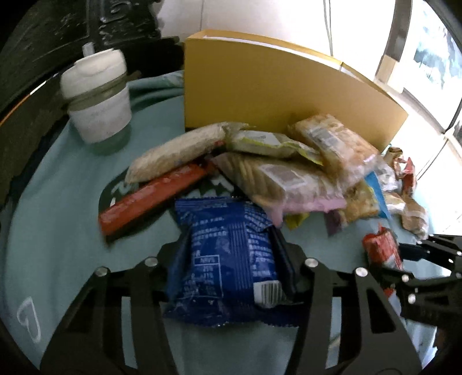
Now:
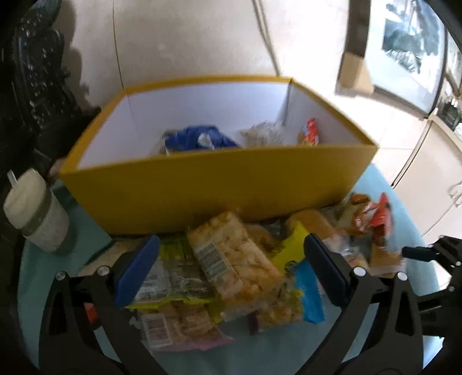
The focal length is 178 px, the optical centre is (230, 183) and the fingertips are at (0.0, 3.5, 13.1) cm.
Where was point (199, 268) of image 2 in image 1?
[311, 144]
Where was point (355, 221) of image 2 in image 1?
[393, 163]
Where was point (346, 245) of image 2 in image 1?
[393, 177]
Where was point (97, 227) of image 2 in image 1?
[163, 127]
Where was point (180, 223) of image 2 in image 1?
[278, 119]
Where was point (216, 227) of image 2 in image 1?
[320, 119]
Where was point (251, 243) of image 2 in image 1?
[350, 131]
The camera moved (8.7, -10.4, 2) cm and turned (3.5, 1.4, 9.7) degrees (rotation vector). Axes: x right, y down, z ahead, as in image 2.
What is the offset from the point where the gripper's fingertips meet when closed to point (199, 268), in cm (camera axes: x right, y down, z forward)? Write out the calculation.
Same point in image 1: (311, 144)
Lens distortion: too large to triangulate
Depth by eye ≈ 13.9 cm
Right of the camera ≈ -2.7 cm
Down from the camera ≈ 7.3 cm
From the fingertips = (right, down, depth) − fingertips = (-2.7, 7.3, 13.9) − (0.0, 3.5, 13.1) = (-2.7, 3.8, 0.8) cm
Would closing now pinch that exact spot? no
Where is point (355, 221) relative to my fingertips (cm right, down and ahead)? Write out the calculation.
Same point in image 1: (393, 163)
Lens distortion: too large to triangulate
Depth by eye ≈ 16.9 cm
Right of the camera ≈ 14.7 cm
Down from the camera ≈ 4.5 cm
From the fingertips = (right, down, depth) − fingertips = (14.7, 4.5, 16.9) − (0.0, 3.5, 13.1) = (14.7, 1.0, 3.8) cm
Would closing now pinch that exact spot? no
